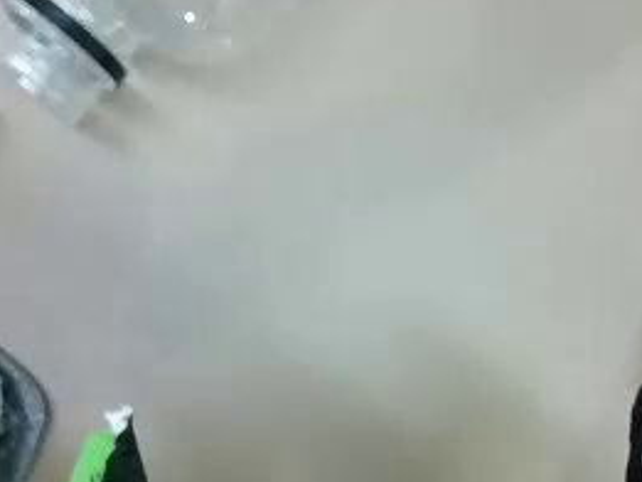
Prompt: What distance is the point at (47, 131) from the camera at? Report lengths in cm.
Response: About 25.0 cm.

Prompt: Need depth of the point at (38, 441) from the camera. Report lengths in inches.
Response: About 9.5 in.

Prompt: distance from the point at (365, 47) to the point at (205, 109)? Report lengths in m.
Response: About 0.050 m.

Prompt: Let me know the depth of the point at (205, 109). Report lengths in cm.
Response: About 25.4 cm.

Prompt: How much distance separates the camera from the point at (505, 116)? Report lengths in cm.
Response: About 26.2 cm.

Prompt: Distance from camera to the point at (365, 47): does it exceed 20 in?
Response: No.

